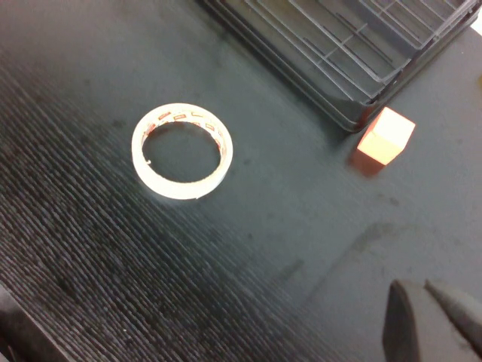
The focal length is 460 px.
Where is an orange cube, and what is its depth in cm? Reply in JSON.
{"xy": [385, 135], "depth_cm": 45.6}
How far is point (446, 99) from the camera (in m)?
0.539
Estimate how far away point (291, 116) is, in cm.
48.5
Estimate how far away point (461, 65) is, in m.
0.566
